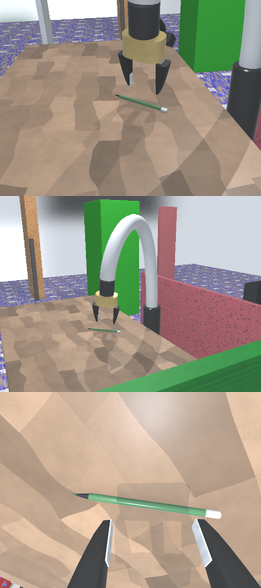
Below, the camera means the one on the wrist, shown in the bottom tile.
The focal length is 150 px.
> Report the depth value at the pen at pixel <151, 505>.
0.137 m
> Report the depth value at pixel <198, 403>.
0.094 m
> Report the depth value at pixel <228, 485>.
0.123 m
> Report the depth value at pixel <22, 516>.
0.181 m
> Report the depth value at pixel <133, 568>.
0.220 m
